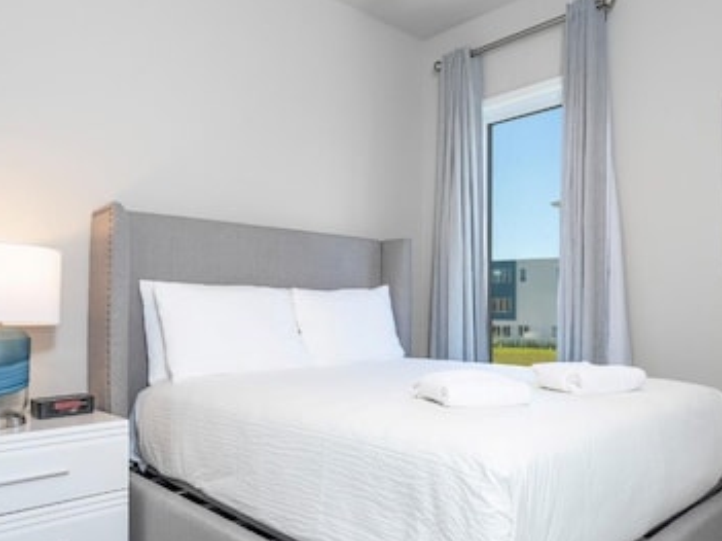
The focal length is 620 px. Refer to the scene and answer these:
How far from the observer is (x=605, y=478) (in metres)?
1.36

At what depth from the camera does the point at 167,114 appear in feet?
10.2

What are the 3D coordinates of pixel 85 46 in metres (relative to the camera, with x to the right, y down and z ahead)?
(-1.16, -0.95, 2.88)

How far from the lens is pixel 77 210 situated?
9.28 feet

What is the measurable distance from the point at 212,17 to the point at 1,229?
1.46 meters

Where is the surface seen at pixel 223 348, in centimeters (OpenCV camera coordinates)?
(-55, 32, 261)

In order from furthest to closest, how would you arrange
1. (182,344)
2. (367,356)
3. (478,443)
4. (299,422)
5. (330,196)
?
(330,196)
(367,356)
(182,344)
(299,422)
(478,443)

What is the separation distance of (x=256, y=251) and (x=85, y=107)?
0.96m

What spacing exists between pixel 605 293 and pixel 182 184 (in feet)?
7.05

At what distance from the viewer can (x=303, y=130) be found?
3.64 meters

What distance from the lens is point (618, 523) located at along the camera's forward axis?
1.40m

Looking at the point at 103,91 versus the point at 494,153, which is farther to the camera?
the point at 494,153

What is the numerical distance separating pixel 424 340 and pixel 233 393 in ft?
7.01

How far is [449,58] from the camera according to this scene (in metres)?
3.94

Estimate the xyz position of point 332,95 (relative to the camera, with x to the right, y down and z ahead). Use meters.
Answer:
(-0.15, -1.03, 3.78)

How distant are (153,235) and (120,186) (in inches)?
11.0

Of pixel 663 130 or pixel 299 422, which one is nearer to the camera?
pixel 299 422

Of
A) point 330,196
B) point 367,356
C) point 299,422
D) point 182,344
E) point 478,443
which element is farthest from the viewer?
point 330,196

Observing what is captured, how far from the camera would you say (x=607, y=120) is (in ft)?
10.1

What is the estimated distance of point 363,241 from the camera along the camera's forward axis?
147 inches

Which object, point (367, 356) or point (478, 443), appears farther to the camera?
point (367, 356)

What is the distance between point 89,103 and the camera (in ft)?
9.46

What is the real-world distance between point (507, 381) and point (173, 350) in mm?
1427
